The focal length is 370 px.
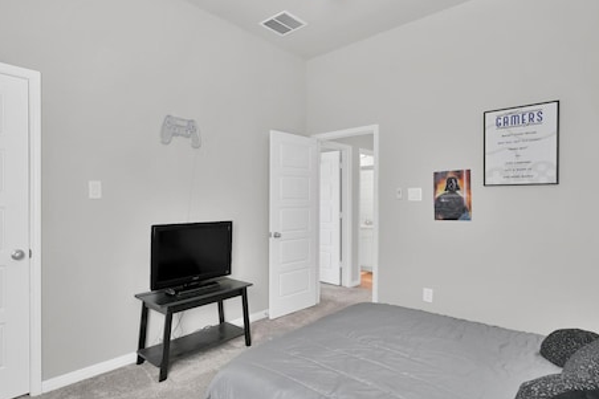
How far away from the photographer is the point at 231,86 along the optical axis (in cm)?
373

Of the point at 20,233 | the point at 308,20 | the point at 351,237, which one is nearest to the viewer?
the point at 20,233

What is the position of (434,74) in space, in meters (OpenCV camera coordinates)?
(1.27, -1.20, 3.73)

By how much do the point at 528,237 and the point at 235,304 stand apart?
2698 millimetres

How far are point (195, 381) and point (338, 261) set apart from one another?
3.37 meters

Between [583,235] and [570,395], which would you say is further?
[583,235]

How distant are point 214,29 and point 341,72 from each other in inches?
61.7

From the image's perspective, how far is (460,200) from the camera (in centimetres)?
356

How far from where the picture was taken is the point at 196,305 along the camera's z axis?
2770 mm

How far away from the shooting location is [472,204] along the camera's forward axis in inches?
138

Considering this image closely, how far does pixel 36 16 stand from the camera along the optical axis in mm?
2327

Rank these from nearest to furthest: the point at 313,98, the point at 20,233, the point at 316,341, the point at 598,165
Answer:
the point at 316,341
the point at 20,233
the point at 598,165
the point at 313,98

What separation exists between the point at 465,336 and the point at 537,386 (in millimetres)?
766

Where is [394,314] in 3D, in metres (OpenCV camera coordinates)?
(0.58, 0.73, 2.37)

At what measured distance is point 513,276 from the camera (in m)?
3.31

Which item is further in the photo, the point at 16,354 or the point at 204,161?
the point at 204,161

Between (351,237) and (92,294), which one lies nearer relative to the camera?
(92,294)

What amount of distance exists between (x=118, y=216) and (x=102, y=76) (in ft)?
3.56

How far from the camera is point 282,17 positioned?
12.0 feet

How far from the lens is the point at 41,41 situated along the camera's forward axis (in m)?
2.35

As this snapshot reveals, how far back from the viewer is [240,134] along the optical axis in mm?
3810

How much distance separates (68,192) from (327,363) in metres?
2.12

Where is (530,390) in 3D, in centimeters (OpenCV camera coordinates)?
(76, 64, 130)
